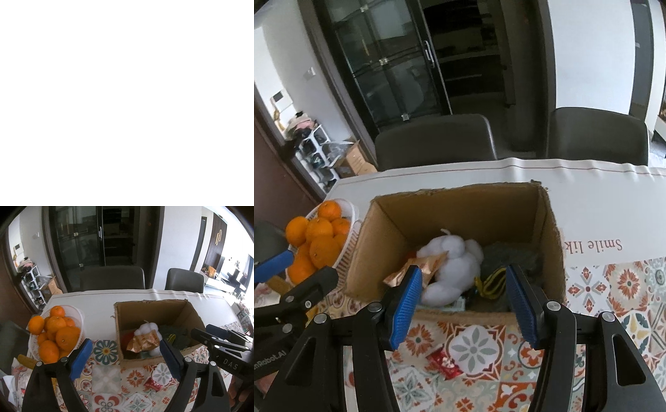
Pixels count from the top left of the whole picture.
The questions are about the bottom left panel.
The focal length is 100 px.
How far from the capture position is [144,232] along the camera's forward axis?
0.99 m

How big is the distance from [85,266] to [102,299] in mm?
1118

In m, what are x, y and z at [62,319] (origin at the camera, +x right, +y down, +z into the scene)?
(-0.210, 0.020, 0.276)

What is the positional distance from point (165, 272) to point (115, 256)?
6.695 feet

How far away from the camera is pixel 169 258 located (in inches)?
43.91

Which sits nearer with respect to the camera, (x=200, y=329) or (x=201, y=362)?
(x=200, y=329)

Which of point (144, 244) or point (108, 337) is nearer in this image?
point (108, 337)

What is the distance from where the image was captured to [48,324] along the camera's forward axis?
9.39 inches

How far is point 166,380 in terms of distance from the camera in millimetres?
245

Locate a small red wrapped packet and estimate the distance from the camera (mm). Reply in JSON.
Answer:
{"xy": [152, 384], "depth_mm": 227}

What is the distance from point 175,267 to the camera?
121.5 centimetres

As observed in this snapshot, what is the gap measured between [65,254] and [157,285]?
1525mm

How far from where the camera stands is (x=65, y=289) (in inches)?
56.55

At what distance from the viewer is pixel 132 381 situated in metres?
0.25

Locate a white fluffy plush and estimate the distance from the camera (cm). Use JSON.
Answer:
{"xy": [149, 329], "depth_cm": 27.0}

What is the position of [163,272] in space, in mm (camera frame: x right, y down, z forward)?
(562, -618, 1293)

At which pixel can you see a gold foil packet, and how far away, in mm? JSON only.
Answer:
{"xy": [144, 342], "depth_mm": 227}

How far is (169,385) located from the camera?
9.20 inches

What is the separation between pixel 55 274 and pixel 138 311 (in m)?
1.56

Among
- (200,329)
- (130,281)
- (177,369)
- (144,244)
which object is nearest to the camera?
(177,369)

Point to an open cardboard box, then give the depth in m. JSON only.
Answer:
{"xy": [136, 307], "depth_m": 0.264}
